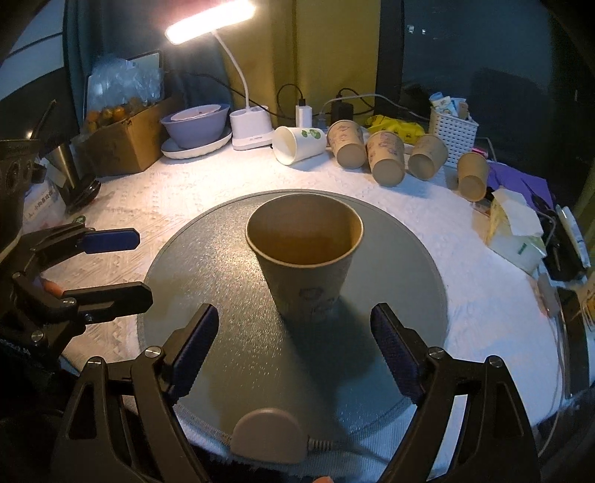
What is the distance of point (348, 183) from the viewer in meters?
0.340

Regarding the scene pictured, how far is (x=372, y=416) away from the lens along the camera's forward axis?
0.121 metres

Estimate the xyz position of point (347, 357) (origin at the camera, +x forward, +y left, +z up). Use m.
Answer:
(0.156, -0.039, -0.086)

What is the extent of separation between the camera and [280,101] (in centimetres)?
44.8

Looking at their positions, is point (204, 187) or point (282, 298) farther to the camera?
point (204, 187)

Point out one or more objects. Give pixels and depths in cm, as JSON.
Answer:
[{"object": "mat", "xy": [223, 353], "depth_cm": 15.9}, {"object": "white cup", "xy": [298, 145], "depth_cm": 35.0}]

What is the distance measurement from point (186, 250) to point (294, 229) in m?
0.139

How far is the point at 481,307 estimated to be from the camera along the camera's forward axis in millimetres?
172

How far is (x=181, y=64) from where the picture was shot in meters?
0.398

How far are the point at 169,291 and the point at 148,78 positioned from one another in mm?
547

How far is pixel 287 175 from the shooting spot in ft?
1.181

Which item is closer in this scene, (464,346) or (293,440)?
(293,440)

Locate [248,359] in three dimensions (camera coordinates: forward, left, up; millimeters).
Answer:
(156, 35, -88)

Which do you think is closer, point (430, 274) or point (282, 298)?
point (282, 298)

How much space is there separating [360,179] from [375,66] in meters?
0.305

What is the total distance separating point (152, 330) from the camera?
0.171m

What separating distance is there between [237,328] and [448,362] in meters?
0.156

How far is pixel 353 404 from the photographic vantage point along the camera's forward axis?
0.424 ft
